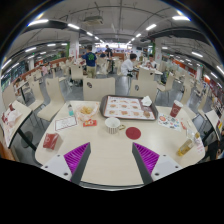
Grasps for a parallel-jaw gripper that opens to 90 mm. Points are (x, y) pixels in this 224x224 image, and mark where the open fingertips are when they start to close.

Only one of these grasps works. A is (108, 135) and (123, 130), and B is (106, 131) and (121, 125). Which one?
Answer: B

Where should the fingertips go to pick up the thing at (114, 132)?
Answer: [[104, 125], [120, 126]]

